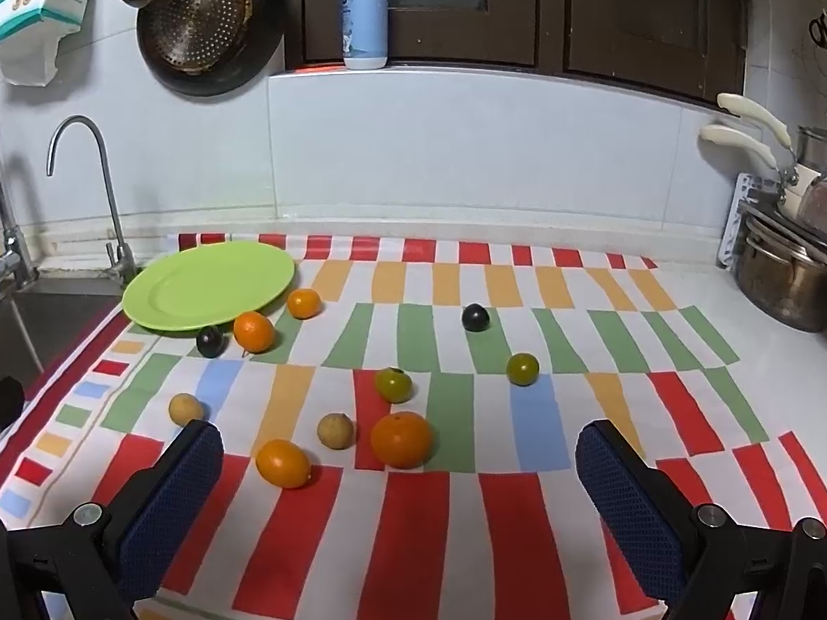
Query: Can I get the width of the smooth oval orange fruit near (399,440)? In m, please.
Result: 0.041 metres or so.
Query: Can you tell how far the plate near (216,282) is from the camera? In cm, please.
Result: 50.0 centimetres.
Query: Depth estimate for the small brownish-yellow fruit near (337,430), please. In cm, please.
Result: The small brownish-yellow fruit near (337,430) sits about 28.5 centimetres away.
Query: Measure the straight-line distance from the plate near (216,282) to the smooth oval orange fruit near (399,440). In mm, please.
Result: Looks like 342 millimetres.
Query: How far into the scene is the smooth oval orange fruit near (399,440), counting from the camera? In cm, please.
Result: About 26.8 centimetres from the camera.
